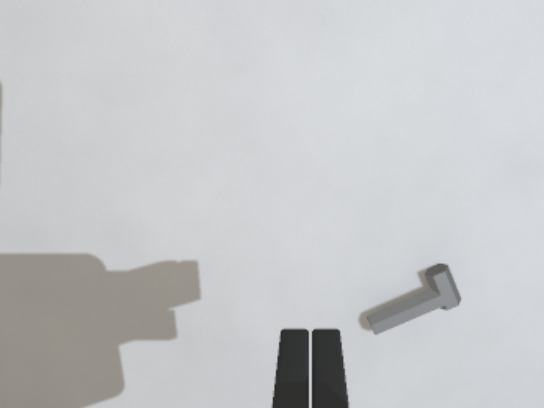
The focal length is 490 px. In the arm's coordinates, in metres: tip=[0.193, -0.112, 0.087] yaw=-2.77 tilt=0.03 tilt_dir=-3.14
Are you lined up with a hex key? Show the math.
Hex key: pixel (420, 302)
Going straight down, the gripper lands at: (304, 241)
Error right in the image ~ 0.046 m
Error up in the image ~ -0.023 m
Image right, in the arm's axes = (cos(yaw), sin(yaw)) = (cos(-2.77), sin(-2.77)) = (-0.932, -0.363)
Image up, in the arm's axes = (-sin(yaw), cos(yaw)) = (0.363, -0.932)
Move = error right * image right + error up * image up = 0.046 * (-0.932, -0.363) + (-0.023) * (0.363, -0.932) = (-0.051, 0.005) m
Target = tip + move = (0.193, -0.112) + (-0.051, 0.005) = (0.142, -0.107) m
Distance to move = sqrt((-0.051)**2 + 0.005**2) = 0.051 m
Lined up (within 0.02 m)? 0.051 >= 0.02, so no
